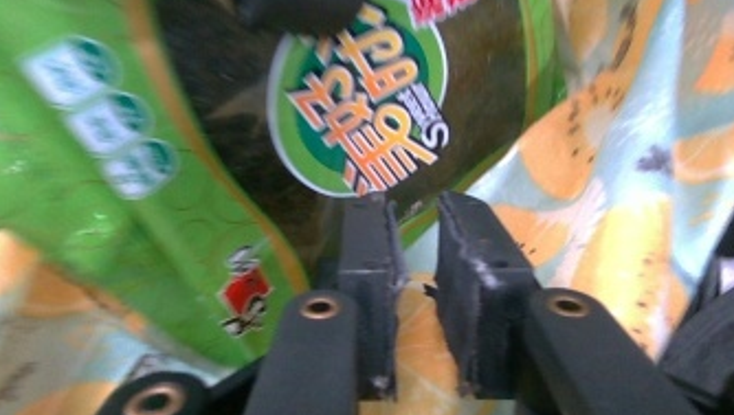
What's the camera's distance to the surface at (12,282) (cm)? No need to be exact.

About 8 centimeters from the camera.

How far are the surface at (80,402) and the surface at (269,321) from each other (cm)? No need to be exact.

Around 5 centimeters, point to point.

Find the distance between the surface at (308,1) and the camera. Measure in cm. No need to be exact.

Approximately 9 centimeters.

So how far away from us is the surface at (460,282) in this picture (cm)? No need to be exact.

I'd say 8 centimeters.

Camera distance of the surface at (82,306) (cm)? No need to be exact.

10 centimeters from the camera.

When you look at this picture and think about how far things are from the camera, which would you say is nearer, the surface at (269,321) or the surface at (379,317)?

Closer: the surface at (379,317)

